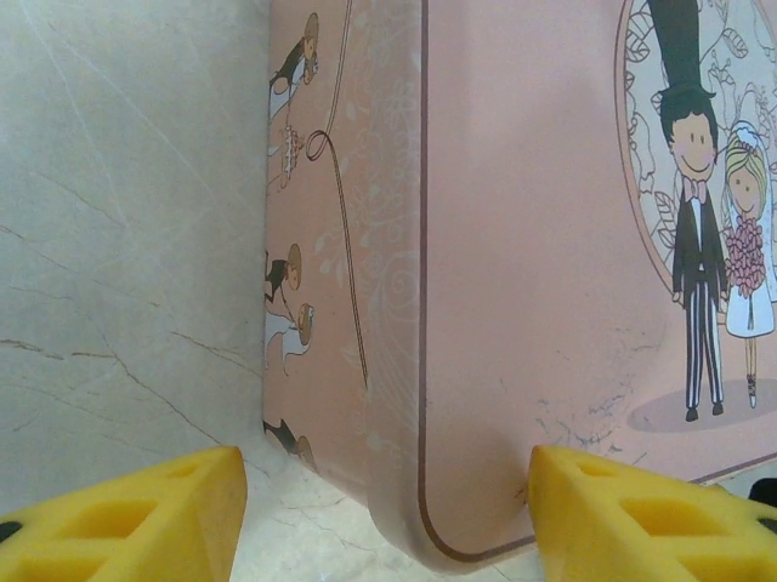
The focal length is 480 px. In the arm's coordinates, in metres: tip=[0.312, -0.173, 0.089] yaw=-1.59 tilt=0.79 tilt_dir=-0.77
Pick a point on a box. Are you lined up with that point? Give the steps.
Box: at (503, 172)
Where the gripper would land if it went straight down: (385, 472)
Offset right in the picture ~ 0.019 m
Offset up in the picture ~ 0.059 m
Picture right, in the arm's axes = (cos(yaw), sin(yaw)) = (cos(-1.59), sin(-1.59)) = (-0.019, -1.000)
Picture up, in the arm's axes = (-sin(yaw), cos(yaw)) = (1.000, -0.019)
Move = offset right * picture right + offset up * picture up = 0.019 * (-0.019, -1.000) + 0.059 * (1.000, -0.019) = (0.059, -0.020) m
Goal = tip + move = (0.312, -0.173) + (0.059, -0.020) = (0.371, -0.193) m
Length of the move = sqrt(0.059**2 + (-0.020)**2) = 0.062 m
Lined up (within 0.02 m)? 0.062 >= 0.02, so no
